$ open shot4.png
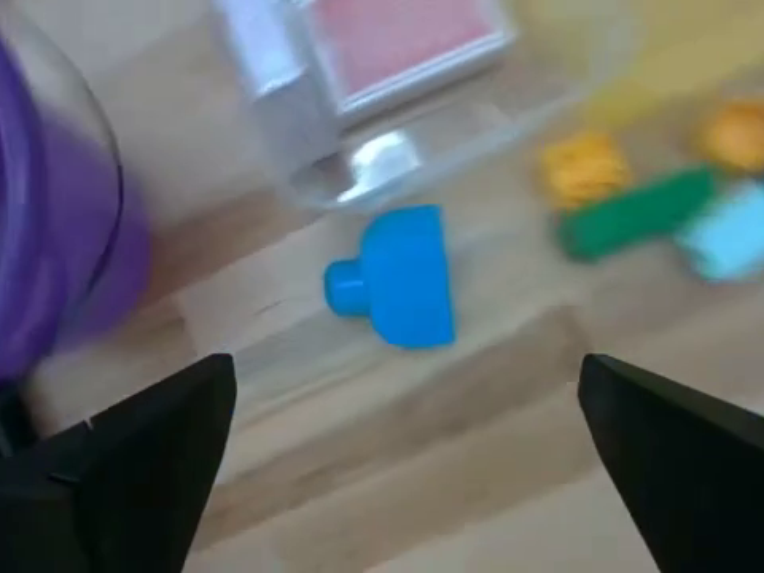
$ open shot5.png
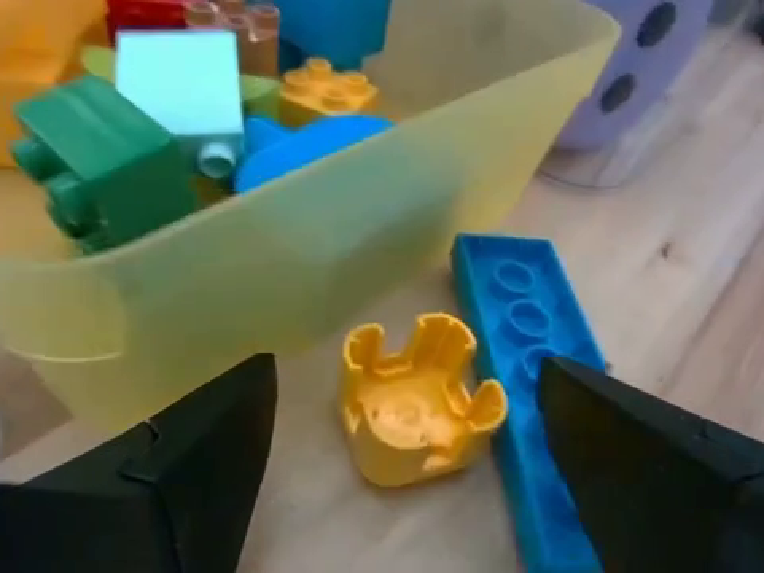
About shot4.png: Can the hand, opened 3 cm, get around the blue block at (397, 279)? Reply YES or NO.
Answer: NO
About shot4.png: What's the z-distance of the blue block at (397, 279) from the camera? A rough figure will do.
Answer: 24 cm
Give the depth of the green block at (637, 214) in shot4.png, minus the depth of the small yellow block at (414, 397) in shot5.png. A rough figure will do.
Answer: 10 cm
